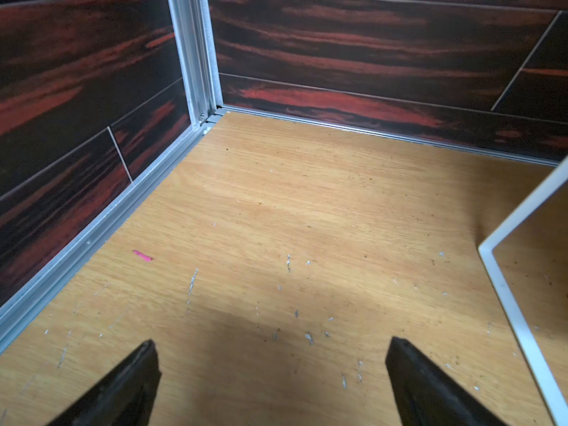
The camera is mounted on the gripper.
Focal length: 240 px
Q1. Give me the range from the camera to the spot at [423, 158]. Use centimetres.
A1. Maybe 36.0 centimetres.

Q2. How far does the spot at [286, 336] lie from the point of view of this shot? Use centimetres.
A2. It's roughly 18.0 centimetres from the lens.

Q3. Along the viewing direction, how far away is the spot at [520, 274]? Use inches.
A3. 9.2 inches.

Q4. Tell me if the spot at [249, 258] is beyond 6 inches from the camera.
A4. Yes.

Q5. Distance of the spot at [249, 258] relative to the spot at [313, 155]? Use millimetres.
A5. About 185 millimetres, straight-line.

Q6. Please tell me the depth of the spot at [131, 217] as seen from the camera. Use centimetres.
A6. I'd say 25.0 centimetres.

